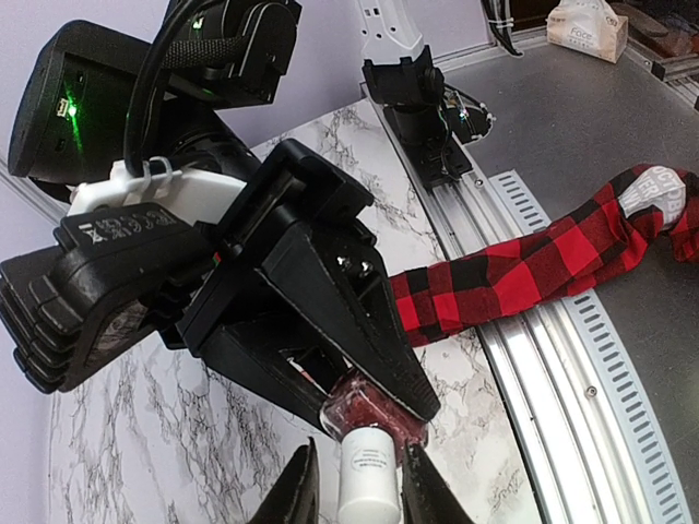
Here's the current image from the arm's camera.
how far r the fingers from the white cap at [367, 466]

0.9 centimeters

